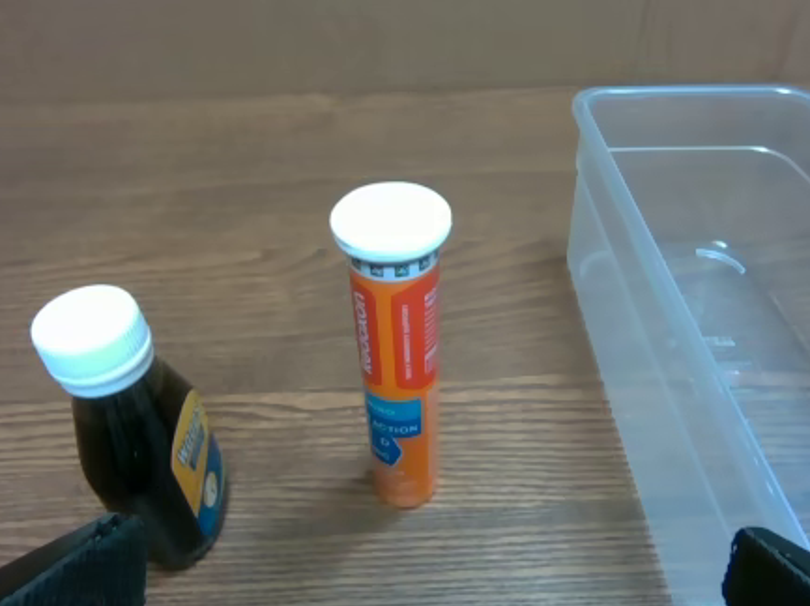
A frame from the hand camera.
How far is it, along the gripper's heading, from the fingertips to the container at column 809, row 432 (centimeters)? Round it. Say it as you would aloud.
Sixteen centimetres.
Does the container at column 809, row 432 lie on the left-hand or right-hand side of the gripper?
Right.
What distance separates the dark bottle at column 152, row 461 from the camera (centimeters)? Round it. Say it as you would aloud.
Twenty centimetres.
